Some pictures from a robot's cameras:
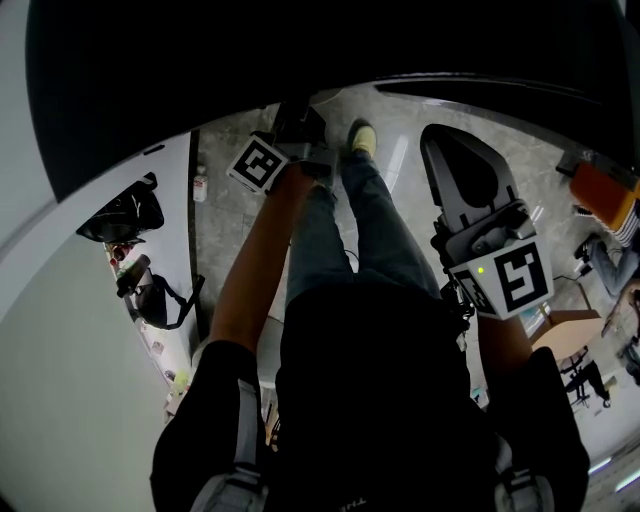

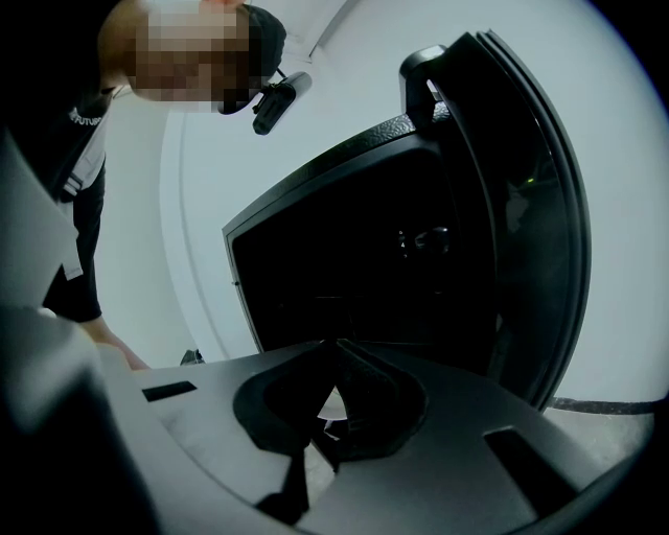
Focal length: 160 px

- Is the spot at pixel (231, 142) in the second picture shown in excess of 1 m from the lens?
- No
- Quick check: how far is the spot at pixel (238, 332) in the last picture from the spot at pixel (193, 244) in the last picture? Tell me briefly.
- It's about 0.410 m.
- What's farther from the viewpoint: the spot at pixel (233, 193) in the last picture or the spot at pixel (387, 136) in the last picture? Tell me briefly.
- The spot at pixel (233, 193) in the last picture is the farther one.
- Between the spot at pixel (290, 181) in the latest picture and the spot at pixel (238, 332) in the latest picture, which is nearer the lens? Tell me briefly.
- The spot at pixel (290, 181) in the latest picture is the nearer one.
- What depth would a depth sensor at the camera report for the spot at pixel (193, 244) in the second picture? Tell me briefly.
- That's 0.507 m.
